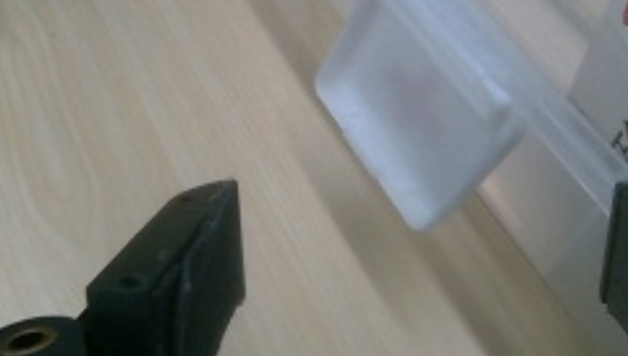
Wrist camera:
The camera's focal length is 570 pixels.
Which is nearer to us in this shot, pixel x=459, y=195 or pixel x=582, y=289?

pixel x=459, y=195

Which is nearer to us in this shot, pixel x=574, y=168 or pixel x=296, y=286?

pixel x=574, y=168

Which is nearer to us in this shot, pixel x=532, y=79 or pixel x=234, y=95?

pixel x=532, y=79

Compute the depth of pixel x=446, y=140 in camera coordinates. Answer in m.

0.159

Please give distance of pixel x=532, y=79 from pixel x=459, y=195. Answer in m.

0.040

